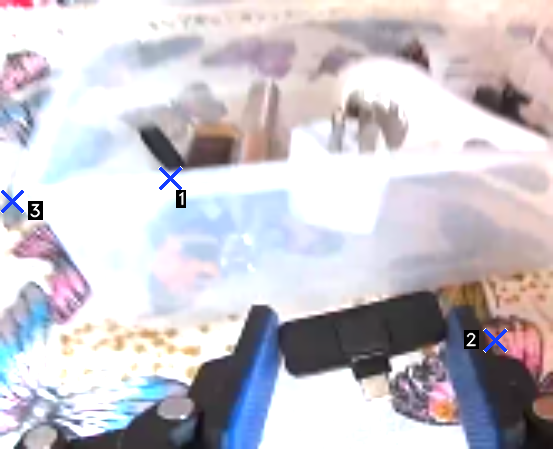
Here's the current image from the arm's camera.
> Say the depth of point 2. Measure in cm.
approximately 15.5 cm
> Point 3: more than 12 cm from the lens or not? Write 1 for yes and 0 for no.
1
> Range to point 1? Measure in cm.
approximately 11.1 cm
